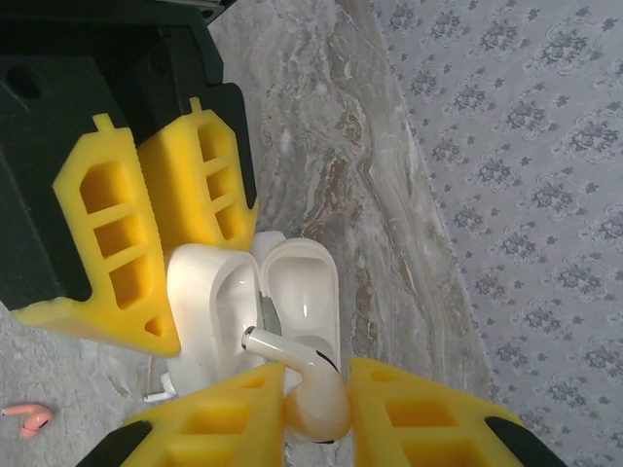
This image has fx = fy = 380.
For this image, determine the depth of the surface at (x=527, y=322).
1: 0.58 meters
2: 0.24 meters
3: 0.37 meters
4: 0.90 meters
1
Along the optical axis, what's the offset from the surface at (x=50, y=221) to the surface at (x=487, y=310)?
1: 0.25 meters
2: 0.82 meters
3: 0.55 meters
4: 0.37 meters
3
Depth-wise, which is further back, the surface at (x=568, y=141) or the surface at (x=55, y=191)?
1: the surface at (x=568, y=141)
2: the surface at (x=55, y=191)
1
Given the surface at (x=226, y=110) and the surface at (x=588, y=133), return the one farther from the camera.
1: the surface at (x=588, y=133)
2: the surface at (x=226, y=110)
1
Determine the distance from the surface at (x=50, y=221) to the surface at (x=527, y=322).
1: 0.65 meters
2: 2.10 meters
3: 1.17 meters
1
